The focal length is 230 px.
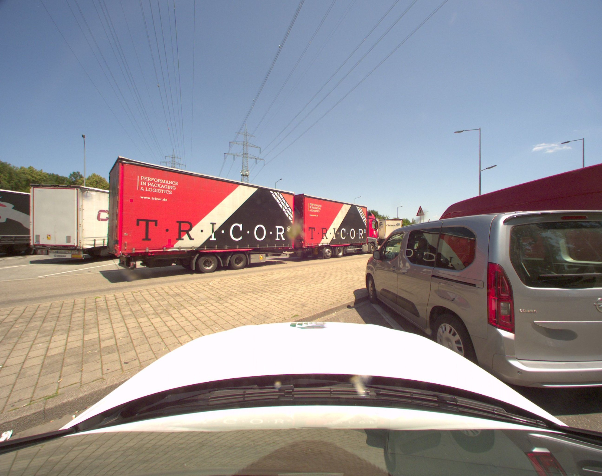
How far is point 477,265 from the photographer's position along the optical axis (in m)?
2.18

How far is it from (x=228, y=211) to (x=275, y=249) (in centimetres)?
321

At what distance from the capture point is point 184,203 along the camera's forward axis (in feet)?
28.4

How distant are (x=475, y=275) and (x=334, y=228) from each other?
1344 cm

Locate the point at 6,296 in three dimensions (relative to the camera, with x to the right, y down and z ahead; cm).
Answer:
(-762, 151, 575)

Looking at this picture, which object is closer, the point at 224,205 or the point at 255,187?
the point at 224,205

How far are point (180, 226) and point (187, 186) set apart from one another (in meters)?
1.55

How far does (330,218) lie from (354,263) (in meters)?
4.70

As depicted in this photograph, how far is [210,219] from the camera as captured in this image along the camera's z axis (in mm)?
9329

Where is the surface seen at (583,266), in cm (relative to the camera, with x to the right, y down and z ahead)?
(248, 26, 201)

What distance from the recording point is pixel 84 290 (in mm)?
6405

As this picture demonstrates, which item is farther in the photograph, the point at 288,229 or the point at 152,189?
the point at 288,229

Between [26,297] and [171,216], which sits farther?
[171,216]

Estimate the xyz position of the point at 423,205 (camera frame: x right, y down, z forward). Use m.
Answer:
(8.82, -2.26, 16.72)

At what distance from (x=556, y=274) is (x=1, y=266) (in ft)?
62.7

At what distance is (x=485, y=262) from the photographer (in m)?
2.10

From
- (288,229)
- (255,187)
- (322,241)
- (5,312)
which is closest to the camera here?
(5,312)

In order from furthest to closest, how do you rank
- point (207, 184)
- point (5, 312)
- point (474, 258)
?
point (207, 184) > point (5, 312) > point (474, 258)

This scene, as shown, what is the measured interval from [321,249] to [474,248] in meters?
12.4

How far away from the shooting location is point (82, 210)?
11.5 metres

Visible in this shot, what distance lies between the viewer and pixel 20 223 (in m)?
13.8

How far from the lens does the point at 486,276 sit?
2022mm

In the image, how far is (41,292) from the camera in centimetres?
626
